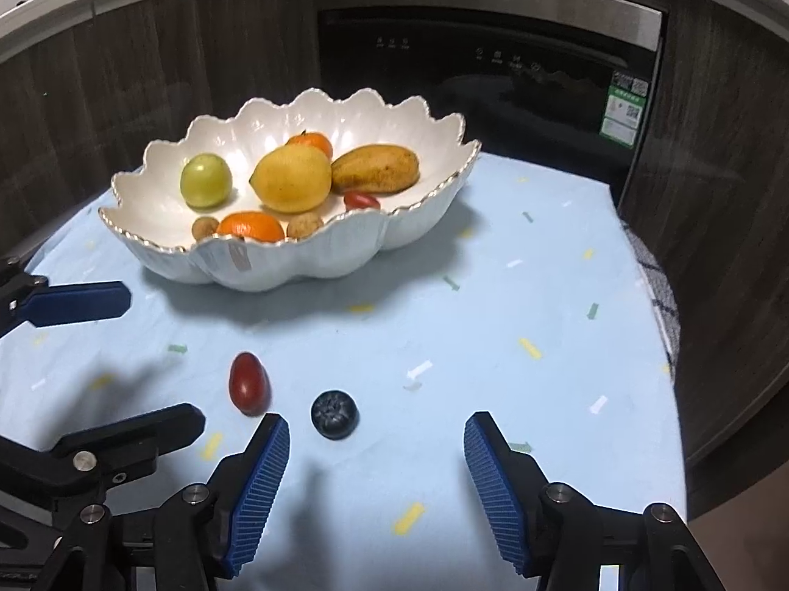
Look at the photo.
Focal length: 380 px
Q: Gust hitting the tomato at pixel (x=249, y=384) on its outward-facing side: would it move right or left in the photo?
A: right
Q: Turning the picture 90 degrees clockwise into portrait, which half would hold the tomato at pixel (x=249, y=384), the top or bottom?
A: top
